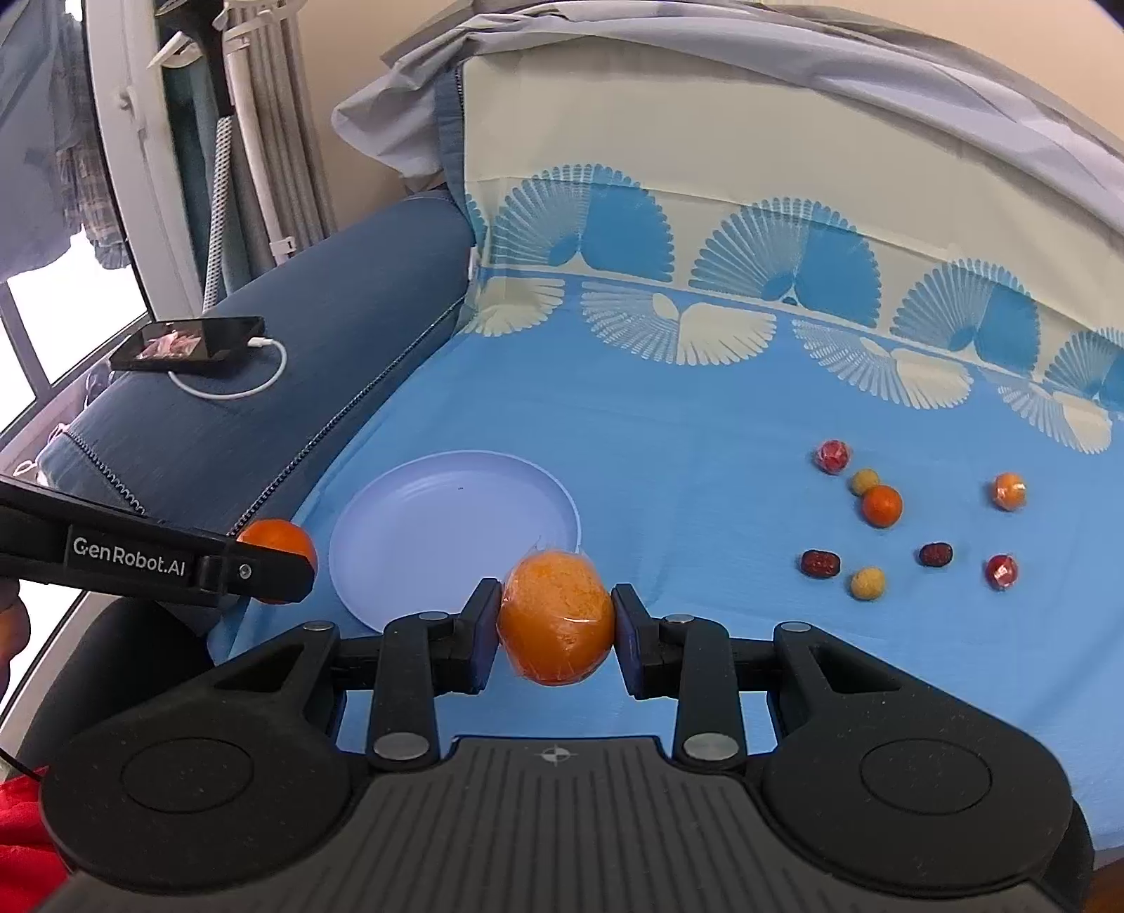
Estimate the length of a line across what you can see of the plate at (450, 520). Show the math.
Physical size ≈ 19.8 cm
Edges: (332, 585), (552, 476)
Apparent size = √((552 - 332)² + (585 - 476)²) = 246 px
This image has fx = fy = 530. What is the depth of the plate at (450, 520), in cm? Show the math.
Depth = focal length · physical size / apparent size = 530 · 19.8 / 246 = 42.7 cm
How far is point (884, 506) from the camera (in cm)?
39.2
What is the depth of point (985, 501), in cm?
40.8
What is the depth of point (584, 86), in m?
0.575
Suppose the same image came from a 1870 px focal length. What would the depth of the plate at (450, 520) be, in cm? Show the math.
Depth = focal length · physical size / apparent size = 1870 · 19.8 / 246 = 150.5 cm
